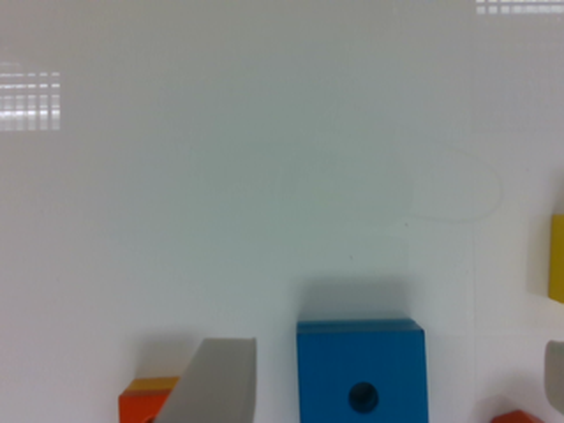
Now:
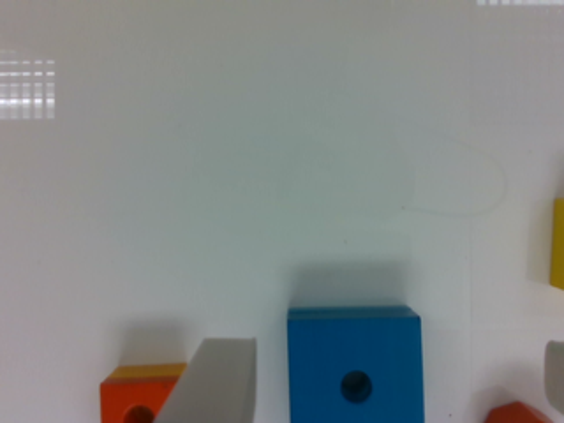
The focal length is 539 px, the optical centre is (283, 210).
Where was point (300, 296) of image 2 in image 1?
[308, 310]
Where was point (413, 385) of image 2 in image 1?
[417, 395]
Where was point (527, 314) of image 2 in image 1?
[527, 325]
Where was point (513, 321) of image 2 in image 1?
[514, 332]
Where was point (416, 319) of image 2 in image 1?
[420, 332]
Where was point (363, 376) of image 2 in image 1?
[370, 387]
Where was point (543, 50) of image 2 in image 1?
[539, 71]
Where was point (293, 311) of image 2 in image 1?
[302, 324]
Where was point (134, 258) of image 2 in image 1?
[149, 274]
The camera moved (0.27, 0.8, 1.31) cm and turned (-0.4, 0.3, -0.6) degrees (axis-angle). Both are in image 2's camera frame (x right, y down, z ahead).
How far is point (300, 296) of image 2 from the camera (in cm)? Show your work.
Same point in image 1: (308, 310)
Lens distortion: small
With the camera's turn undone = (308, 310) rotated by (0.4, -0.3, 0.6) degrees = (304, 306)
Parallax in y = 306 - 296 = 10 px
Pixels from centre = 306 - 210 = 96 px
Depth = (focal length * move down - pixels from centre * move ahead) / parallax = (539 * 0.8 - 96 * 1.31) / 10 = (431.2 - 125.76) / 10 = 305.44 / 10 = 30.5 cm
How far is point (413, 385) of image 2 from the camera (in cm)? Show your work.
Same point in image 1: (417, 395)
Lens distortion: small
With the camera's turn undone = (417, 395) rotated by (0.4, -0.3, 0.6) degrees = (412, 392)
Parallax in y = 392 - 385 = 7 px, too small to triangulate
Depth: about 27.7 cm
